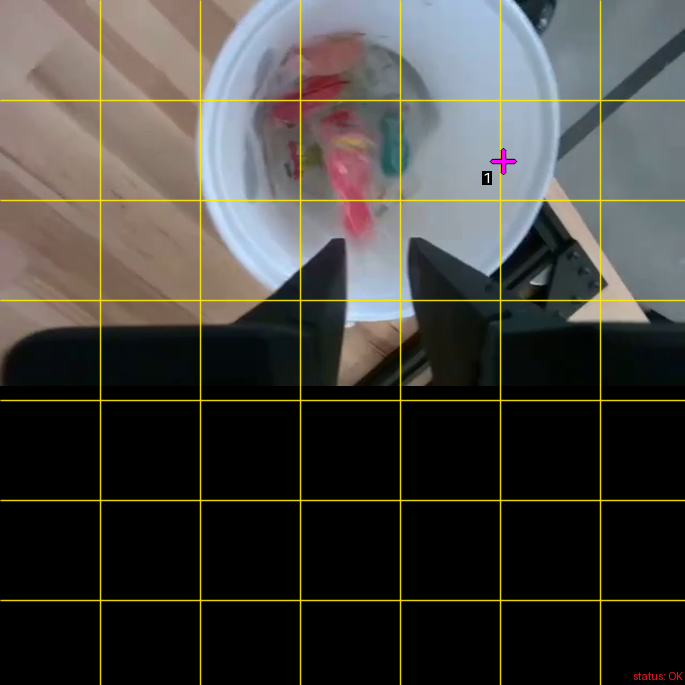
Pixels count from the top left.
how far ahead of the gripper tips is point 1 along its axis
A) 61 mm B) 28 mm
A
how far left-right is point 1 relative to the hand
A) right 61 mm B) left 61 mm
A
